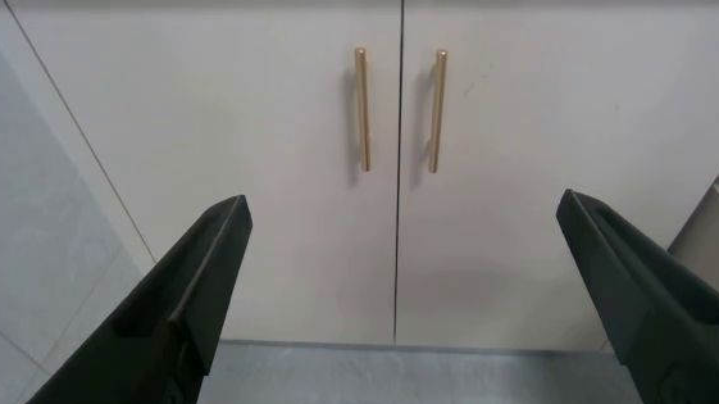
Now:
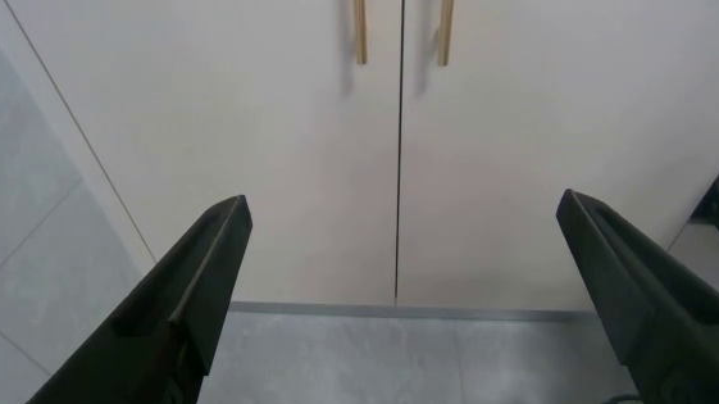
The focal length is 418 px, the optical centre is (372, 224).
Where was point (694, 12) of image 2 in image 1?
[638, 132]
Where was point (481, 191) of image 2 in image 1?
[468, 258]
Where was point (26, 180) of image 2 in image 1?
[79, 253]
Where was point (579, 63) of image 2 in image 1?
[547, 166]
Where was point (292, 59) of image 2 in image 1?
[307, 161]
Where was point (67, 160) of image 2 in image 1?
[110, 231]
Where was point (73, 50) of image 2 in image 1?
[123, 151]
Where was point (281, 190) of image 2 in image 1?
[295, 255]
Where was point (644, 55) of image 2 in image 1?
[600, 161]
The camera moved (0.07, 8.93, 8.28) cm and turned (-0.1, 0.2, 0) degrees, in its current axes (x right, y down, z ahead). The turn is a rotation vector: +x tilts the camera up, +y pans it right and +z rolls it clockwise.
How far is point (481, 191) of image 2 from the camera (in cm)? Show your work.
In image 1: (468, 258)
Lens distortion: small
Without the rotation = (468, 258) rotated by (0.1, -0.2, 0) degrees = (466, 257)
Parallax in y = 257 − 191 = 66 px
Pixels from centre = 257 − 224 = 33 px
Depth = (focal length × move down − pixels from centre × move ahead) / parallax = (418 × 8.93 − 33 × 8.28) / 66 = (3732.74 − 273.24) / 66 = 3459.5 / 66 = 52.4 cm
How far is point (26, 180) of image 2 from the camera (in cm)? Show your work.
In image 1: (79, 253)
Lens distortion: small
Without the rotation = (79, 253) rotated by (0.1, -0.2, 0) degrees = (77, 252)
Parallax in y = 252 − 180 = 72 px
Pixels from centre = 252 − 224 = 28 px
Depth = (focal length × move down − pixels from centre × move ahead) / parallax = (418 × 8.93 − 28 × 8.28) / 72 = (3732.74 − 231.84) / 72 = 3500.9 / 72 = 48.6 cm
